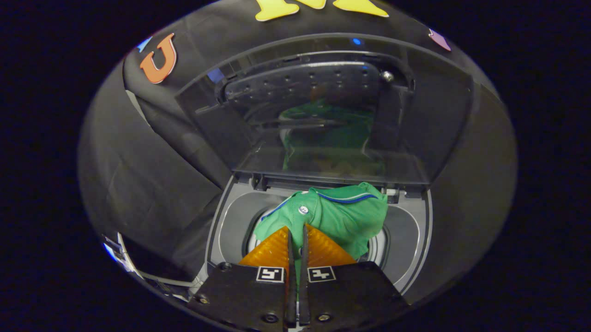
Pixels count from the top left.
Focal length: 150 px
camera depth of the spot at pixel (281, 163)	227 mm.
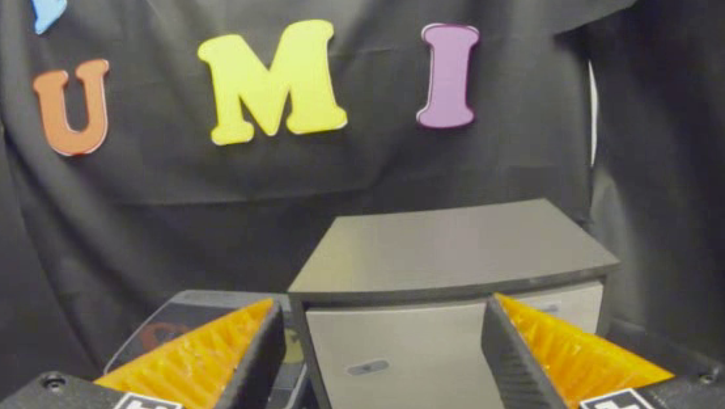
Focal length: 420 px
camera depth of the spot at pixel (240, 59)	1000 mm.
